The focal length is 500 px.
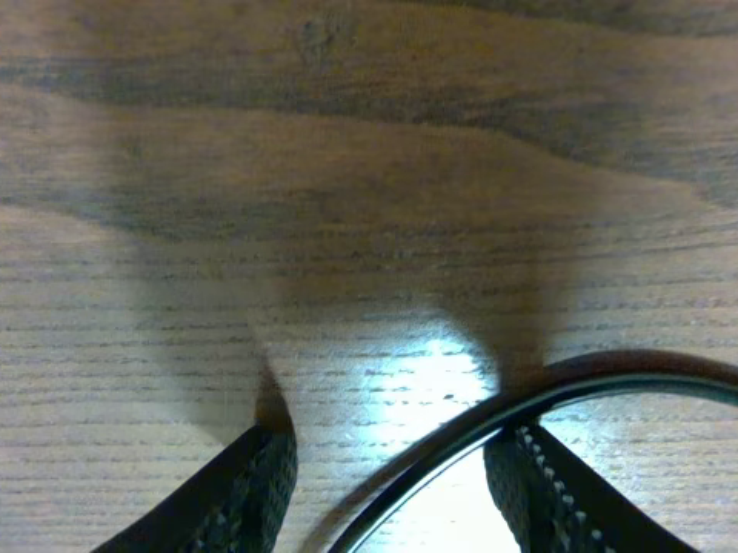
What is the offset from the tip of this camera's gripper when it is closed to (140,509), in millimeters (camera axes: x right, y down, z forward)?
(-52, 14, 10)

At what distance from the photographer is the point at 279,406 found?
0.302 ft

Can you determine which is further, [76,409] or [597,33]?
[76,409]

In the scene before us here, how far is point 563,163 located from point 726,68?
0.080ft

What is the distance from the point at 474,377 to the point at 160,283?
55 millimetres

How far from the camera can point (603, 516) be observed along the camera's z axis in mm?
61

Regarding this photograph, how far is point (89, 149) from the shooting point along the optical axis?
0.074 metres

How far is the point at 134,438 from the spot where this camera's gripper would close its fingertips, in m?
0.049

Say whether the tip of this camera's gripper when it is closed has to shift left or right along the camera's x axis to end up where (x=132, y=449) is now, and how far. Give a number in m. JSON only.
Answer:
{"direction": "left", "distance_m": 0.050}

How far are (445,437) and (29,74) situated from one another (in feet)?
0.284

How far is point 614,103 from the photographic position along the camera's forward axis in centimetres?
6.7

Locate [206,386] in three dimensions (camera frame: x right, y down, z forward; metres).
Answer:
(-0.029, 0.020, 0.091)

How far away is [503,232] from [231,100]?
1.72 inches

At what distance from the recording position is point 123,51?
0.068 m

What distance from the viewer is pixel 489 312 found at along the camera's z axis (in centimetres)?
8.2

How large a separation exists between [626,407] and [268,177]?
7.5cm

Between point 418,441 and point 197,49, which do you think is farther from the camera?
point 418,441

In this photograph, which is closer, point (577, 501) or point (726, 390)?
point (577, 501)

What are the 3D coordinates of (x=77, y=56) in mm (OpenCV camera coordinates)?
(-39, -29, 68)

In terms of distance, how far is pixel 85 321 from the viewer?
0.086 meters

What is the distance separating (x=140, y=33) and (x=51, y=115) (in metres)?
0.018

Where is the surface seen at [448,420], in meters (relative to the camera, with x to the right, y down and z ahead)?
(0.015, 0.027, 0.092)

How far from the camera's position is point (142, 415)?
9.5 centimetres

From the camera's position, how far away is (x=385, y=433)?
9.4cm
